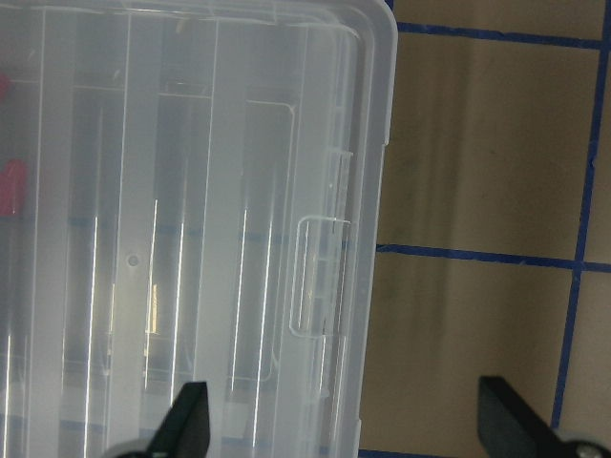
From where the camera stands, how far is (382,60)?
1.004 ft

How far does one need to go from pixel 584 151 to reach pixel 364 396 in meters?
0.36

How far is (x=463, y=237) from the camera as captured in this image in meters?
0.49

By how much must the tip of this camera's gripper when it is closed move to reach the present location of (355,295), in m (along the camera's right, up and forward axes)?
(0.023, 0.010, 0.159)

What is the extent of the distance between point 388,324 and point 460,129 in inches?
9.01

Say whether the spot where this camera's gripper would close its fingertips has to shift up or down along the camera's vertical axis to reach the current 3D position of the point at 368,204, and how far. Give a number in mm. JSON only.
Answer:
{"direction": "up", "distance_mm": 75}

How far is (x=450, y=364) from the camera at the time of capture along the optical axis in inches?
19.66

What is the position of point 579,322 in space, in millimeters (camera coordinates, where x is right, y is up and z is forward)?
(304, -104, 494)

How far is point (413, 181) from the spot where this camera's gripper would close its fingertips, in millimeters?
358

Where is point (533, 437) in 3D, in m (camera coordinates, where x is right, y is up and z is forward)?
(0.056, -0.052, 0.110)

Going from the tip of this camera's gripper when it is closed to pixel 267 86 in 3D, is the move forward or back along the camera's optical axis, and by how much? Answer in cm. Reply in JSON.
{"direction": "forward", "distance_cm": 28.6}

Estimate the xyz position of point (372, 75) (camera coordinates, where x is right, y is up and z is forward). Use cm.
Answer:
(4.5, 10.6, 30.8)

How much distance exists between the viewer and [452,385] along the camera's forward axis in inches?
19.73

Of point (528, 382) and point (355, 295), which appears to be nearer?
point (355, 295)

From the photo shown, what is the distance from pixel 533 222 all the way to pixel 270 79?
0.32 metres

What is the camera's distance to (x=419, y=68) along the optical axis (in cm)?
47.6

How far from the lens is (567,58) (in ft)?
1.55

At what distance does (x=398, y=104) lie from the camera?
18.83 inches

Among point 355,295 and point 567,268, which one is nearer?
point 355,295

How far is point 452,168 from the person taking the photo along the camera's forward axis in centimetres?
48.3

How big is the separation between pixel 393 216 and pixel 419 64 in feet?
0.54

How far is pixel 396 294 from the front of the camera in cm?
49.4

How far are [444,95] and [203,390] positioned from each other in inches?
16.89

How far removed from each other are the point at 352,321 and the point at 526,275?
0.27m
